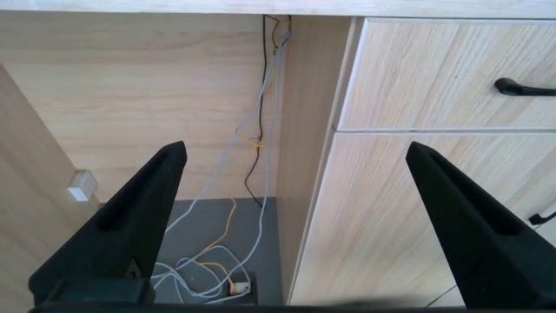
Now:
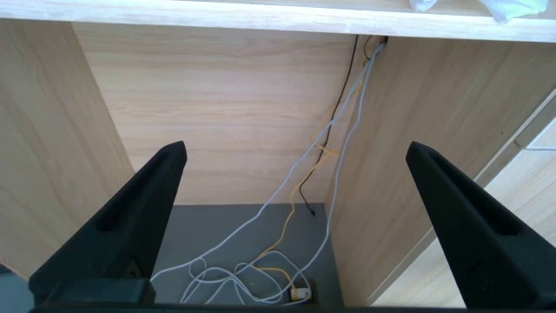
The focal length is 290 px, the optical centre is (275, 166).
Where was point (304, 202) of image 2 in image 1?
[251, 196]
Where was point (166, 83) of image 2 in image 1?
[85, 78]
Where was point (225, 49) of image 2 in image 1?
[134, 43]
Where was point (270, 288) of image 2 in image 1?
[210, 282]
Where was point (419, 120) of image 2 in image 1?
[300, 108]
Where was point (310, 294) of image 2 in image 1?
[250, 288]
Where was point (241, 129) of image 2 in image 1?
[173, 124]
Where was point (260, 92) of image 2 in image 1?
[181, 86]
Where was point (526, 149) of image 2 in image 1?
[338, 131]
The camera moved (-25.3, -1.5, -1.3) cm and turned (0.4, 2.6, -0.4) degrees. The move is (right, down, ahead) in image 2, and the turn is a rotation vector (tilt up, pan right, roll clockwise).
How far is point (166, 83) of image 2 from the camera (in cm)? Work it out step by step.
Same point in image 1: (85, 78)
Lens distortion: small
Without the rotation = (85, 78) rotated by (-0.4, -2.6, 0.4) degrees = (67, 76)
Shift in x = 67 − 166 = -99 px
Pixels from centre = 67 − 275 = -208 px
Depth = (focal length × move right − pixels from centre × move ahead) ÷ shift = (290 × (-25.3) − (-208) × (-1.3)) ÷ (-99) = (-7337 − 270.4) ÷ (-99) = -7607.4 ÷ (-99) = 76.8 cm
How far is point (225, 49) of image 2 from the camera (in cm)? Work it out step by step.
Same point in image 1: (134, 43)
Lens distortion: small
Without the rotation = (134, 43) rotated by (-0.4, -2.6, 0.4) degrees = (119, 41)
Shift in x = 119 − 225 = -106 px
Pixels from centre = 119 − 275 = -156 px
Depth = (focal length × move right − pixels from centre × move ahead) ÷ shift = (290 × (-25.3) − (-156) × (-1.3)) ÷ (-106) = (-7337 − 202.8) ÷ (-106) = -7539.8 ÷ (-106) = 71.1 cm
